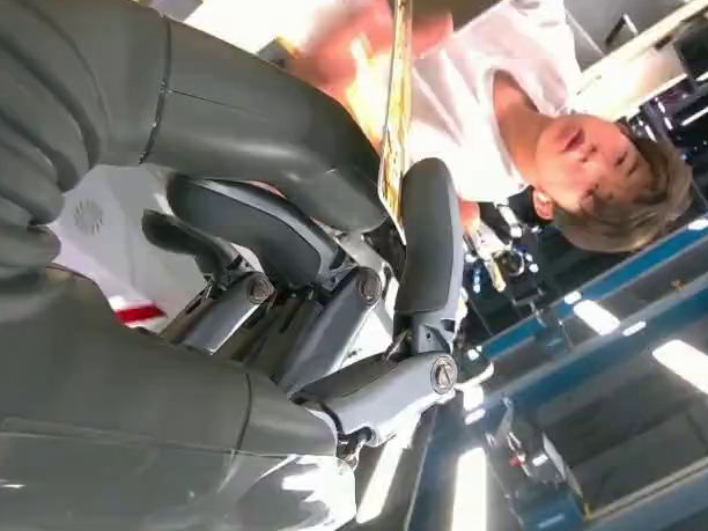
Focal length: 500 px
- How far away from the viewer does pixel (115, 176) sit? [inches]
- 58.3 inches, roughly.
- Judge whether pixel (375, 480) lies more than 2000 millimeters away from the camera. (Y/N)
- Y
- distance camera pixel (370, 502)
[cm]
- Roughly 339.8 centimeters.
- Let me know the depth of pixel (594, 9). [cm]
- It's about 225.5 centimeters away.
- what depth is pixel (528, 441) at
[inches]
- Depth: 84.4 inches.
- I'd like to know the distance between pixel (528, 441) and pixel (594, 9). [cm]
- Roughly 203.6 centimeters in a straight line.
